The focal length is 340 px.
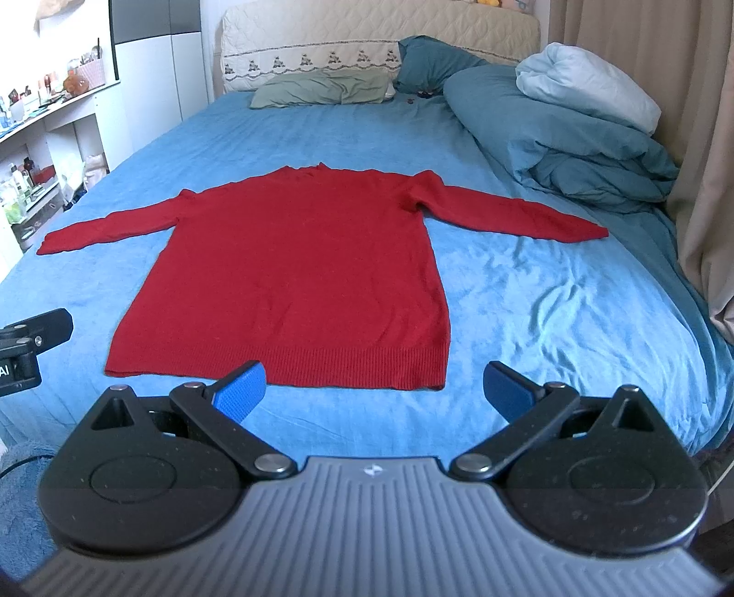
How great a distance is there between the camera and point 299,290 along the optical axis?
47.9cm

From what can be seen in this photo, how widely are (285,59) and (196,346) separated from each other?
5.780 feet

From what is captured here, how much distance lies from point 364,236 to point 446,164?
1.251 feet

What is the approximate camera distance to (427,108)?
127.0 cm

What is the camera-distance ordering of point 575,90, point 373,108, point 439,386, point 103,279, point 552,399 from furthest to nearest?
point 373,108 > point 575,90 > point 103,279 > point 439,386 > point 552,399

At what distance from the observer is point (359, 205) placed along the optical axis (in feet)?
2.079

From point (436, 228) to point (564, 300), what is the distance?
0.821ft

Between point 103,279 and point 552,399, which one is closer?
point 552,399

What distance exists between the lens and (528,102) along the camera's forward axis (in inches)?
28.01

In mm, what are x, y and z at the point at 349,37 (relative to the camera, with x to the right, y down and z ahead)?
(-168, -1350, 1451)

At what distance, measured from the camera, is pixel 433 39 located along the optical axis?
4.635 ft

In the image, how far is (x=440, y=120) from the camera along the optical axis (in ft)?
3.713

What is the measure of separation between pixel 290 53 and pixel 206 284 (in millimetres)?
1649

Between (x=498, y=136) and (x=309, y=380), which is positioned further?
(x=498, y=136)

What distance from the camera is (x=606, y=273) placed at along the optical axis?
498mm

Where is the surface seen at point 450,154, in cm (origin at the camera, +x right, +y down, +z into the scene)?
(18.7, -37.0, 85.9)

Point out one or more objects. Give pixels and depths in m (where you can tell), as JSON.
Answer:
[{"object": "red long-sleeved sweater", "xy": [298, 271], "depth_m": 0.509}, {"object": "curtain", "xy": [688, 137]}]

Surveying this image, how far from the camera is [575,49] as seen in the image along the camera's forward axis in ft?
1.952
